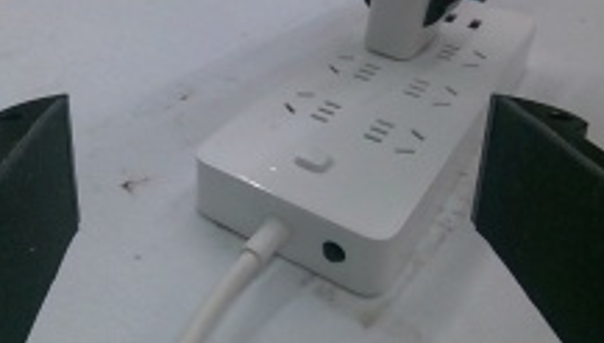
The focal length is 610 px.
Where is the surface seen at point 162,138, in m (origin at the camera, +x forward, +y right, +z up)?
(0.298, -0.070, 0.017)

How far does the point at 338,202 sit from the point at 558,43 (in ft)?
0.83

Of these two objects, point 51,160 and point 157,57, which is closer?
point 51,160

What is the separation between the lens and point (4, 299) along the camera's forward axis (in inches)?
2.95

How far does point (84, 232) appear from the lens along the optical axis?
24.4 centimetres

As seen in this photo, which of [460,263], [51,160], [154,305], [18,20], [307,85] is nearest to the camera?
[51,160]

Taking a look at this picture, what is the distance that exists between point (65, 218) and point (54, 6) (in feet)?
1.19

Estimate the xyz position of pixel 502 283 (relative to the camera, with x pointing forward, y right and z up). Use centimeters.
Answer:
(24.3, 7.4, -4.2)

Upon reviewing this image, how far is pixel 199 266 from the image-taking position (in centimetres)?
23.6

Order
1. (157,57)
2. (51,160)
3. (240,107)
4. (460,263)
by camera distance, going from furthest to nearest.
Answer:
(157,57)
(240,107)
(460,263)
(51,160)

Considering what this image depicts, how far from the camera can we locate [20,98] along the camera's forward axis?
31.6cm

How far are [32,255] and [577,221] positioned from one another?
77 millimetres

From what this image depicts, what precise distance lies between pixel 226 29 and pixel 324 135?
0.17 m

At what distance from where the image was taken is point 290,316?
0.22 meters

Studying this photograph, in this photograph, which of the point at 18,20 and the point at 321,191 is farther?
the point at 18,20

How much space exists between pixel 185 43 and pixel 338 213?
20.2 cm

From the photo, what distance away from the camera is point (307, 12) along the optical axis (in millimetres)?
421

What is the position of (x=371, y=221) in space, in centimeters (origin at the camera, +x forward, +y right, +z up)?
(21.9, 2.4, -1.7)

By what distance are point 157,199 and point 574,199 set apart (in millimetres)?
201

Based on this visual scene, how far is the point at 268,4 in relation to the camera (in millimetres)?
429

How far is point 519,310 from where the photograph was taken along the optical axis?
0.23 metres

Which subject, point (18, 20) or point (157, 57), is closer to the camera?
point (157, 57)

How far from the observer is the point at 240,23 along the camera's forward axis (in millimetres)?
403
